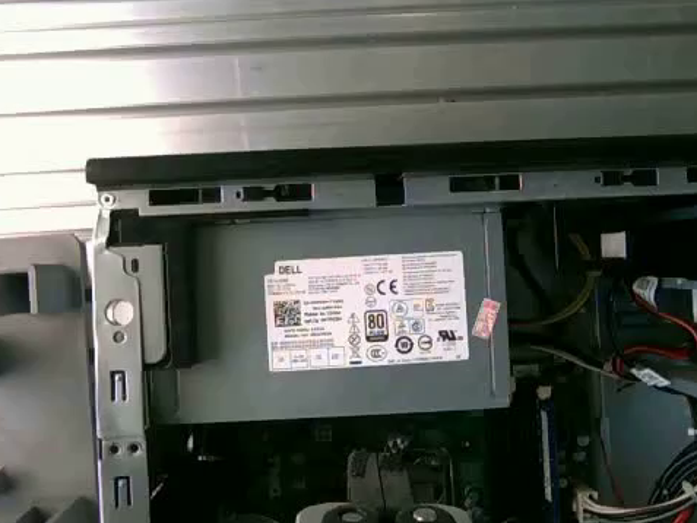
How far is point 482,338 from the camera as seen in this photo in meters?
0.226

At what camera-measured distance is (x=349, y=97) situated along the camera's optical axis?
382mm

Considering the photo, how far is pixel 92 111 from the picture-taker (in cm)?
37.8

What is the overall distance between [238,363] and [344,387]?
0.042 meters

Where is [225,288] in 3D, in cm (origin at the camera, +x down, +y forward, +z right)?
(1.0, 22.3, -4.7)

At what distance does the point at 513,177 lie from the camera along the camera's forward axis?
0.716ft

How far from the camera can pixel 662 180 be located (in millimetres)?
220

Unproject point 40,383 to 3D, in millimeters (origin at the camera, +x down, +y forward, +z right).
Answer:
(78, 369, -198)

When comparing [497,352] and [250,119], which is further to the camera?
[250,119]

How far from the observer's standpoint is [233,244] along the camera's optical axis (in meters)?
0.223

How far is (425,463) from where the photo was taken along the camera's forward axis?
365 millimetres

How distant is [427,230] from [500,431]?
0.197m

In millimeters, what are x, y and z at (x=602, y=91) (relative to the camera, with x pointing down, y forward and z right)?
(-114, 387, 171)

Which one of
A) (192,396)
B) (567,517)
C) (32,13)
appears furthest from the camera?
(32,13)

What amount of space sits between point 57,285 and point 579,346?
0.330 m

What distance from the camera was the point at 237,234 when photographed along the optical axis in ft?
0.732

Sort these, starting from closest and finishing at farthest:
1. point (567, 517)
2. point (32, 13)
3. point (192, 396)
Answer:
point (192, 396) → point (567, 517) → point (32, 13)

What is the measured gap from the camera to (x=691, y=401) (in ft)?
1.112

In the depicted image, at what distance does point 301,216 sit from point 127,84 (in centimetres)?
22.5

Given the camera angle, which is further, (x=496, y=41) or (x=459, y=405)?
(x=496, y=41)

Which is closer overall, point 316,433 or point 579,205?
point 579,205

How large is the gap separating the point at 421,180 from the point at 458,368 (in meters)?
0.074

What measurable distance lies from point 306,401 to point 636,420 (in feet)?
0.853
